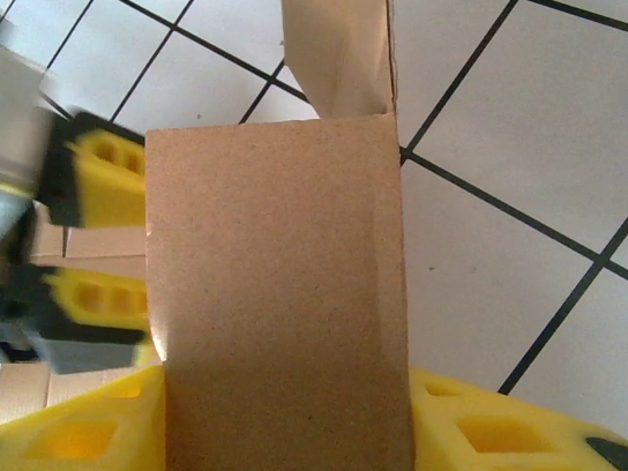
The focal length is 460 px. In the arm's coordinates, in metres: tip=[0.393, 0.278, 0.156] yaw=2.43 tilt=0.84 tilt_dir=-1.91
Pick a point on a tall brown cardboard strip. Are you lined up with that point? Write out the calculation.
Tall brown cardboard strip: at (276, 232)
Spot straight below the gripper: (284, 393)
Error right in the picture ≈ 0.006 m
Error up in the picture ≈ 0.029 m
Picture right, in the arm's axes = (cos(yaw), sin(yaw)) = (cos(2.43), sin(2.43)) = (-0.757, 0.653)
Picture up, in the arm's axes = (-sin(yaw), cos(yaw)) = (-0.653, -0.757)
Move = error right * picture right + error up * picture up = 0.006 * (-0.757, 0.653) + 0.029 * (-0.653, -0.757) = (-0.023, -0.018) m
New position = tip + move = (0.393, 0.278) + (-0.023, -0.018) = (0.370, 0.260) m
Distance to move = sqrt((-0.023)^2 + (-0.018)^2) = 0.029 m
Lined up (within 0.02 m)? 0.029 >= 0.02, so no
